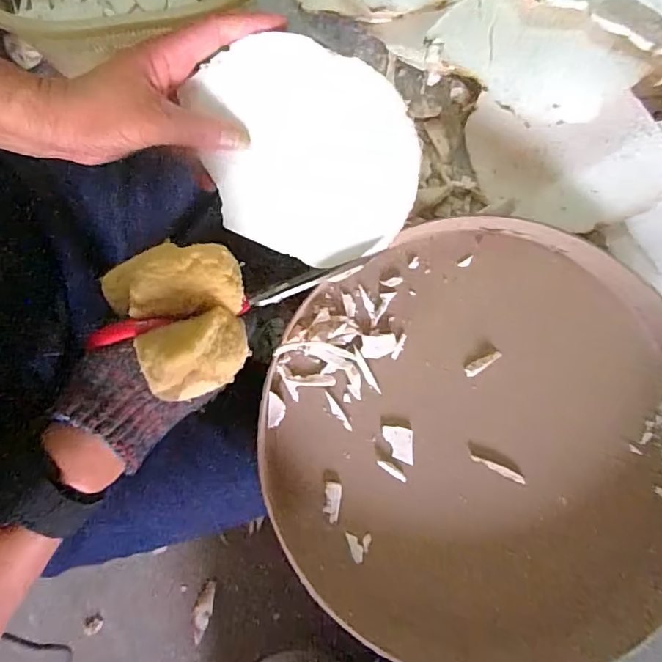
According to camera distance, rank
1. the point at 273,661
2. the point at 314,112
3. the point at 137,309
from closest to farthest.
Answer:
1. the point at 137,309
2. the point at 314,112
3. the point at 273,661

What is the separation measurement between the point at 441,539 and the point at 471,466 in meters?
0.06

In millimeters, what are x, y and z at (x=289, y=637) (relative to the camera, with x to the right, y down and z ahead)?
(-71, 468, 868)

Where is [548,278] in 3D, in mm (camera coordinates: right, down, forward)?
(163, -43, 402)

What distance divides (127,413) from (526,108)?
0.33 meters

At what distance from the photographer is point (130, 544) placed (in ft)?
1.36

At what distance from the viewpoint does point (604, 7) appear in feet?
1.09

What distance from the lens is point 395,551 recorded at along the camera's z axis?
1.314 ft

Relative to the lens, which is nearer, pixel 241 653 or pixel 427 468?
pixel 427 468

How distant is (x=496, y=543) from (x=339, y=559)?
0.368 feet

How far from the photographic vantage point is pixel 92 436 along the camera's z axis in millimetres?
275

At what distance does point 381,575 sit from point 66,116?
14.51 inches

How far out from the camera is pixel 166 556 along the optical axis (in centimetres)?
88.6

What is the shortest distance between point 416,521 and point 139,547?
217 mm

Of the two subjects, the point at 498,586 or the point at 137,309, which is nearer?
the point at 137,309

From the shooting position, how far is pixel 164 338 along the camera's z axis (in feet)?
0.84

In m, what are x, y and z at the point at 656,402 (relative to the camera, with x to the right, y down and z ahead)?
(0.233, 0.047, 0.401)

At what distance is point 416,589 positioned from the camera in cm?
39.3

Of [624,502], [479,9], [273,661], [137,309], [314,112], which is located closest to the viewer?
[137,309]

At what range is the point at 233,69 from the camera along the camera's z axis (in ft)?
0.98

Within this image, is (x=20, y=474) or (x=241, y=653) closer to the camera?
(x=20, y=474)

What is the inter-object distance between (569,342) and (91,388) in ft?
1.10

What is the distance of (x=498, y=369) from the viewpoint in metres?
0.40
